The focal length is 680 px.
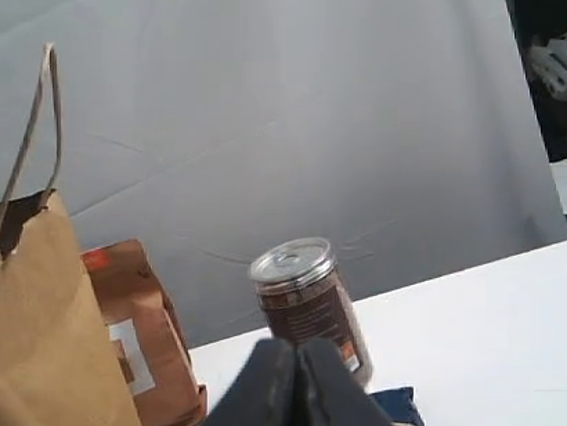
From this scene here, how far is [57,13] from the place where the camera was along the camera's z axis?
92.3 cm

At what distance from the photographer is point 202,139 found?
0.964 meters

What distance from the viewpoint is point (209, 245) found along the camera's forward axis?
1.007 meters

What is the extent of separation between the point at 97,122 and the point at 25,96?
0.332 ft

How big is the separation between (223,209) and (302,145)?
0.486 feet

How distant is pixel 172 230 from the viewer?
1.004 m

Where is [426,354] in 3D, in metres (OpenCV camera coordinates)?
(0.127, 0.125, 0.600)

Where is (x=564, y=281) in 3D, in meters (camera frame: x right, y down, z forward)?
(0.265, 0.065, 0.642)

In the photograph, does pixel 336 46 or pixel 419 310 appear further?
pixel 336 46

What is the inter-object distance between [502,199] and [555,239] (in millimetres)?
96

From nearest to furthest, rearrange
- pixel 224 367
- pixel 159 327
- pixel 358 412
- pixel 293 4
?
pixel 358 412 < pixel 159 327 < pixel 224 367 < pixel 293 4

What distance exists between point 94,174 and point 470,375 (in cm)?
63.5

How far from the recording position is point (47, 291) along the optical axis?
0.389 meters

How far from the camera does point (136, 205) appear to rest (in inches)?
39.22

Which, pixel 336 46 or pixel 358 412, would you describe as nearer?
pixel 358 412

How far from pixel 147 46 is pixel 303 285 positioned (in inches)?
20.48

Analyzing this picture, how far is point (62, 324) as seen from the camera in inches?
15.77

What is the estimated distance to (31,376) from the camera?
1.145ft

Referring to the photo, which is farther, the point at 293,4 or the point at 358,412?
the point at 293,4

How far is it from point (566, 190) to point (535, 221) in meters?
0.298

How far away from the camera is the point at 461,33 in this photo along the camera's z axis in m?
0.898

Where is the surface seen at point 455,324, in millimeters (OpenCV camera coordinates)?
(160, 104, 632)

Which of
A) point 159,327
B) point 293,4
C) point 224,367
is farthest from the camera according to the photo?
point 293,4
